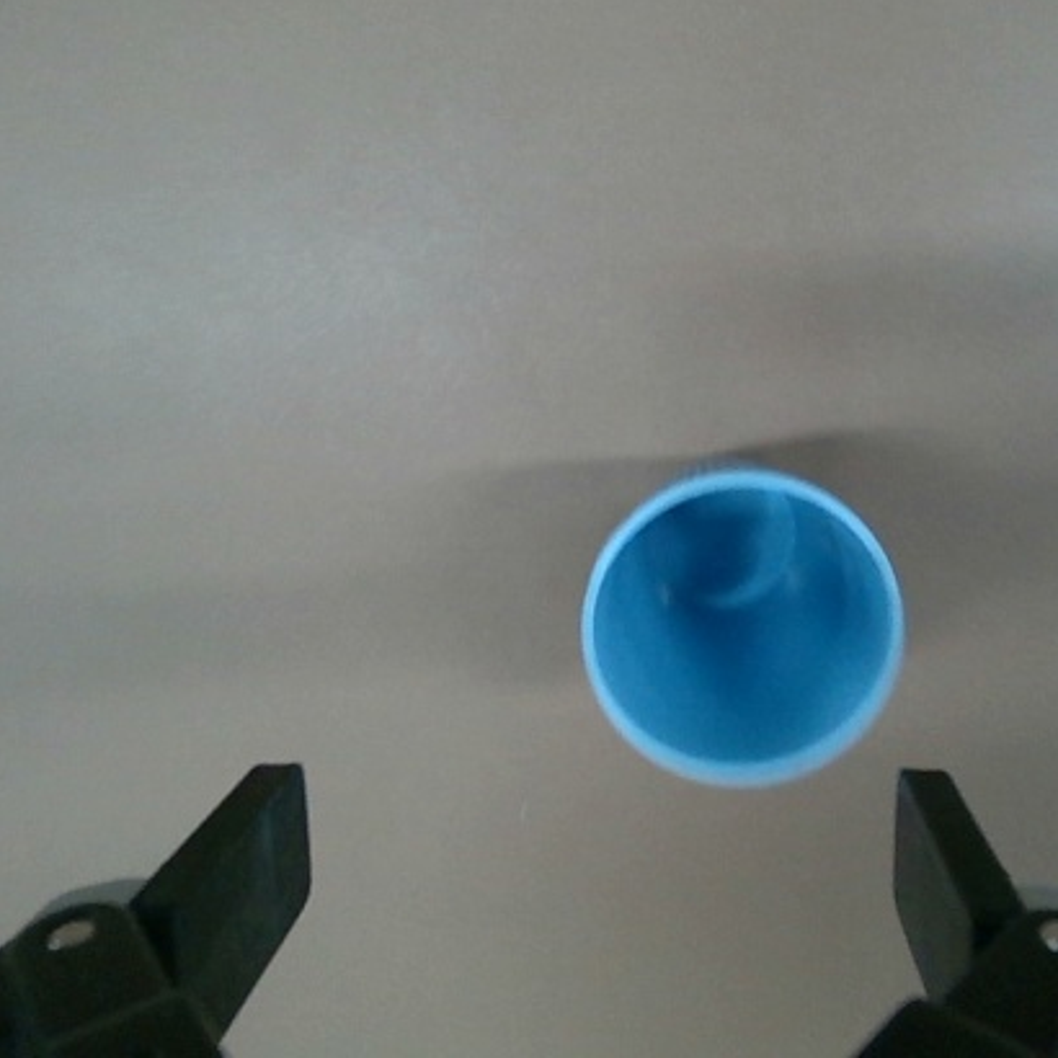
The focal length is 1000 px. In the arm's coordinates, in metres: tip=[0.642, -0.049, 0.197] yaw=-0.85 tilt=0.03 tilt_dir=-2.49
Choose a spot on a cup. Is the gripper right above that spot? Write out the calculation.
Cup: at (744, 599)
Going straight down, the gripper lands at: (630, 604)
Error right in the image ≈ 0.038 m
Error up in the image ≈ -0.015 m
Image right, in the arm's axes = (cos(yaw), sin(yaw)) = (cos(-0.85), sin(-0.85)) = (0.660, -0.751)
Image up, in the arm's axes = (-sin(yaw), cos(yaw)) = (0.751, 0.660)
Move = error right · image right + error up · image up = 0.038 · (0.660, -0.751) + (-0.015) · (0.751, 0.660) = (0.014, -0.038) m
Goal = tip + move = (0.642, -0.049) + (0.014, -0.038) = (0.656, -0.087) m
Length of the move = √(0.014² + (-0.038)²) = 0.040 m
Lined up (within 0.02 m)? 0.040 ≥ 0.02, so no
